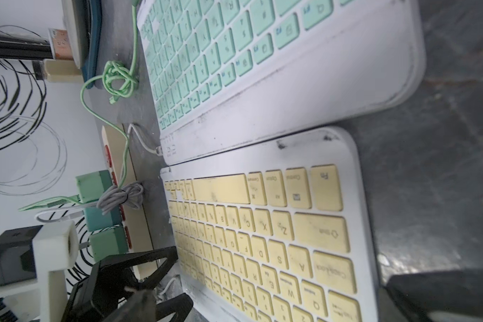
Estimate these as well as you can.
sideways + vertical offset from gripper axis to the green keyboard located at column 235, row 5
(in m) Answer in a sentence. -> Relative to where the gripper currently aims, the green keyboard lies 0.017 meters left and 0.102 meters up.
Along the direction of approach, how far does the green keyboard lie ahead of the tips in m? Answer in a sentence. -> The axial distance from the jaws to the green keyboard is 0.086 meters.
